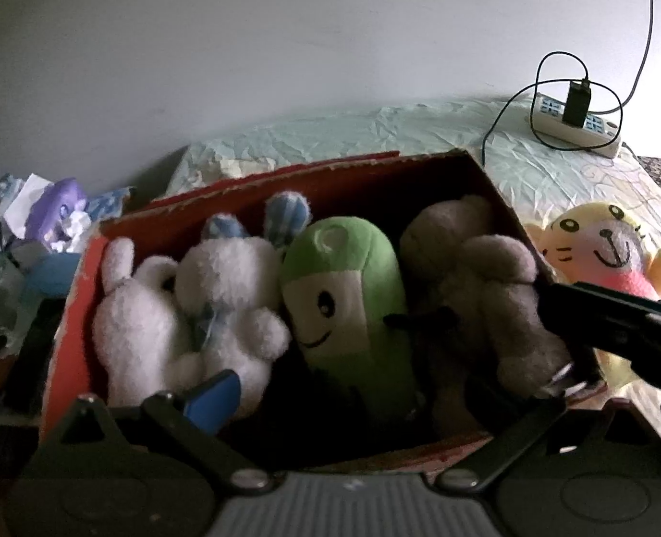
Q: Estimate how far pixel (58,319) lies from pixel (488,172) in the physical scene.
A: 0.57 m.
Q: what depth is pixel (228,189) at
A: 0.23 m.
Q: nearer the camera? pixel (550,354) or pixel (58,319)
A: Pixel (550,354).
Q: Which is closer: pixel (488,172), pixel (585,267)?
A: Pixel (585,267).
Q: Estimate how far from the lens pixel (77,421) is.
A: 0.07 m.
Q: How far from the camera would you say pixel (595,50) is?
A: 0.44 m.
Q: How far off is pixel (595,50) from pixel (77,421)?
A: 0.82 m.
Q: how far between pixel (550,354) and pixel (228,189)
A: 0.21 m.
